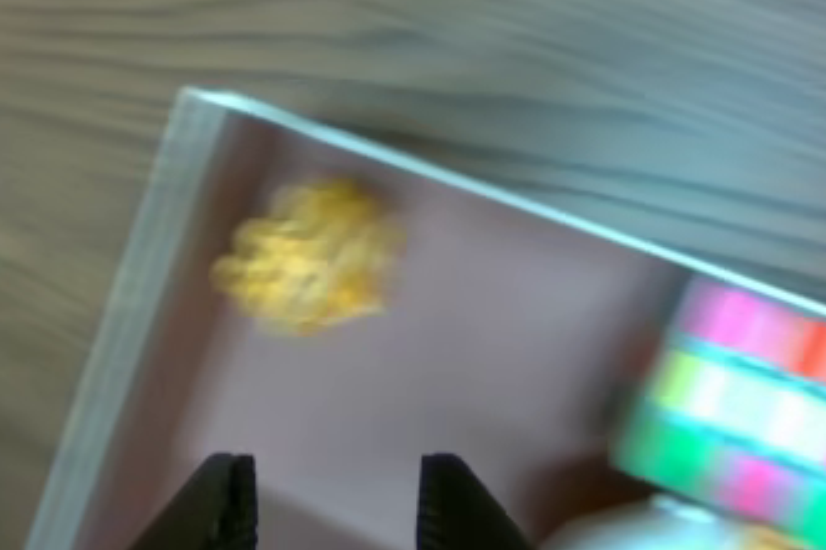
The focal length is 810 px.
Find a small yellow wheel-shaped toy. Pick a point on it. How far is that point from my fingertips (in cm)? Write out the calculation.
Where the fingertips would meet: at (318, 500), depth ~ 9.5 cm
Small yellow wheel-shaped toy: at (303, 271), depth ~ 22.9 cm
Forward = object depth - fingertip depth = 22.9 - 9.5 = 13.4 cm
Right of the fingertips ~ -0.4 cm
Down from the fingertips ~ -1.6 cm
Straight-line distance = sqrt(forward**2 + right**2 + down**2) = sqrt(13.4**2 + (-0.4)**2 + (-1.6)**2) = 13.5 cm
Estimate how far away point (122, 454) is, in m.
0.295
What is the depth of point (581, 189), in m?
0.260
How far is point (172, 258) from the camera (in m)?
0.291
